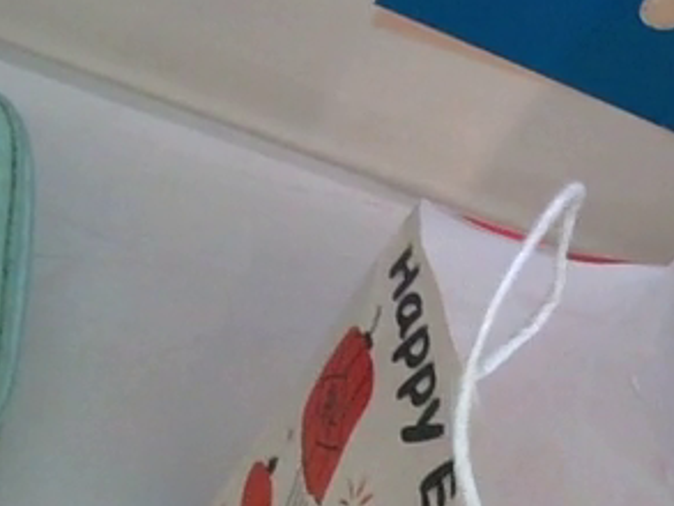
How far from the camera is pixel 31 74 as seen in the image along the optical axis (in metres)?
0.642

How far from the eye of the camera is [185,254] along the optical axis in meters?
0.593

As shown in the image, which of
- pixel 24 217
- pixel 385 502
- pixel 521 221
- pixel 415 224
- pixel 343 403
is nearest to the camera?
pixel 385 502

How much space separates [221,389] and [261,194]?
171 millimetres

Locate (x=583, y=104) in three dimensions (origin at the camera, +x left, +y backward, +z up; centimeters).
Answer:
(-19.0, -68.2, 11.5)

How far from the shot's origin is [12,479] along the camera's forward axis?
45.7 cm

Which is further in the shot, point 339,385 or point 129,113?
point 129,113

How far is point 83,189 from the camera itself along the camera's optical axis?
0.596m

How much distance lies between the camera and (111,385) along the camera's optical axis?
0.510 metres

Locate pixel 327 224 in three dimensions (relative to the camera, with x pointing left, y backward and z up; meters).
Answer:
(0.005, -0.662, 0.021)

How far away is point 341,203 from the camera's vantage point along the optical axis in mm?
683

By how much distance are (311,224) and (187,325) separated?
13.8 cm

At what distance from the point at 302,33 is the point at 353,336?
405 mm

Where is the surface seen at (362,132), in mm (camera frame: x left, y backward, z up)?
(-21, -718, 96)

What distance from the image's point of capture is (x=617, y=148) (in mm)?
709

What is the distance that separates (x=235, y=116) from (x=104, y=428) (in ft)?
0.986

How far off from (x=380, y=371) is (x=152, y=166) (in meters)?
0.394

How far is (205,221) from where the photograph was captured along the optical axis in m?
0.618

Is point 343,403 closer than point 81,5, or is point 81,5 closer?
point 343,403

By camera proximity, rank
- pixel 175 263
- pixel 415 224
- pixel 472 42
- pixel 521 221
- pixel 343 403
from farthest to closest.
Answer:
1. pixel 521 221
2. pixel 472 42
3. pixel 175 263
4. pixel 343 403
5. pixel 415 224

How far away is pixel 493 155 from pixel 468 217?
0.065 metres

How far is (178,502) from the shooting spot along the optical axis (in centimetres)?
48.0
